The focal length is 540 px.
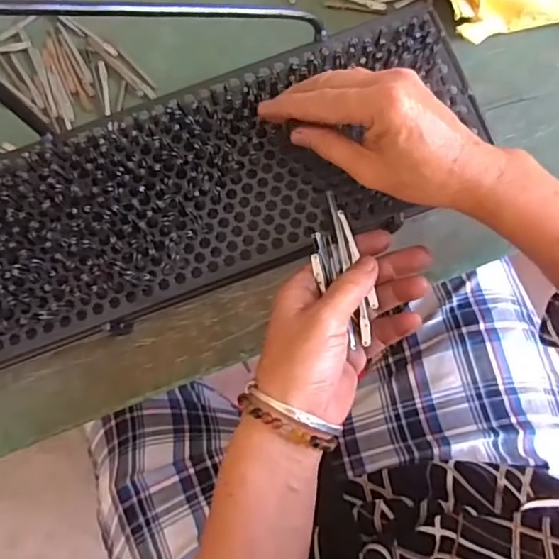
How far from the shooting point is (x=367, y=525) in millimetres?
386

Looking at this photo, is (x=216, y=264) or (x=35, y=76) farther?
(x=35, y=76)

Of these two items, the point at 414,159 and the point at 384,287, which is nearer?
the point at 414,159

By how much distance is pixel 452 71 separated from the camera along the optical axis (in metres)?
0.38

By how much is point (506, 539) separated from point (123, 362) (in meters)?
0.28

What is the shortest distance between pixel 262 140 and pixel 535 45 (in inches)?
10.61

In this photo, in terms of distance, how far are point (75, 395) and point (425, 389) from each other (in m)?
0.28

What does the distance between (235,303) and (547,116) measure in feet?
1.00

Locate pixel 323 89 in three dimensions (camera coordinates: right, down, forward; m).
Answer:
(0.026, -0.113, 0.308)

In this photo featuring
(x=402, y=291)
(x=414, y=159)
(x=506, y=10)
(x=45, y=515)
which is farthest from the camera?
(x=45, y=515)

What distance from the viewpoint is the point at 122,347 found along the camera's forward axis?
43.8 cm

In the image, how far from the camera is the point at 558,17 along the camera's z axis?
0.45 meters

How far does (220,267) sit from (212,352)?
3.52 inches

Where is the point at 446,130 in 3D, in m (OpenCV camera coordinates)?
(0.094, -0.085, 0.297)

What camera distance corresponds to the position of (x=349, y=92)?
0.977ft

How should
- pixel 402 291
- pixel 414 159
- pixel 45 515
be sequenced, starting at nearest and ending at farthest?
pixel 414 159
pixel 402 291
pixel 45 515

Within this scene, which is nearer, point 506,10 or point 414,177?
point 414,177

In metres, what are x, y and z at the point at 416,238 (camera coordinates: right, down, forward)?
(0.111, -0.036, 0.441)

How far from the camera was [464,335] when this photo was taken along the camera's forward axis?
1.567 feet

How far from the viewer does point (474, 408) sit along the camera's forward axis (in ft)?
1.50

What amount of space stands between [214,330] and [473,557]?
22.9 centimetres

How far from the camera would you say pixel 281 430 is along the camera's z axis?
299 millimetres

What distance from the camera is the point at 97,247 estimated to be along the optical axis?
0.37 m
